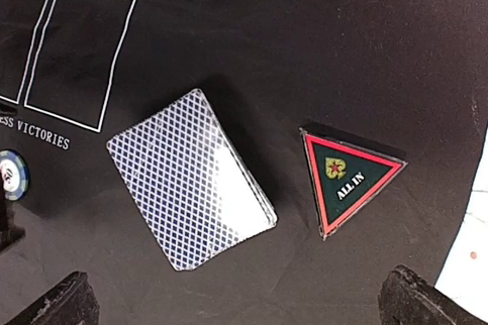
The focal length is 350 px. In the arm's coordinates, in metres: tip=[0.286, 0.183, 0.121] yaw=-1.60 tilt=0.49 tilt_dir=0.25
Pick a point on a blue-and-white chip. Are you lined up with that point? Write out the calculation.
Blue-and-white chip: pixel (13, 169)
Where the gripper would land: (261, 218)
Gap right in the image ≈ -0.189 m
Gap up in the image ≈ 0.020 m
Image right, in the arm's axes = (cos(yaw), sin(yaw)) = (cos(-1.60), sin(-1.60)) = (-0.029, -1.000)
Image up, in the arm's axes = (-sin(yaw), cos(yaw)) = (1.000, -0.029)
Move = gap right × image right + gap up × image up = -0.189 × (-0.029, -1.000) + 0.020 × (1.000, -0.029) = (0.025, 0.188) m
New position = tip + move = (0.286, 0.183) + (0.025, 0.188) = (0.311, 0.371) m
Length of the move = √(0.025² + 0.188²) = 0.190 m
Lined up (within 0.02 m)? 0.190 ≥ 0.02, so no
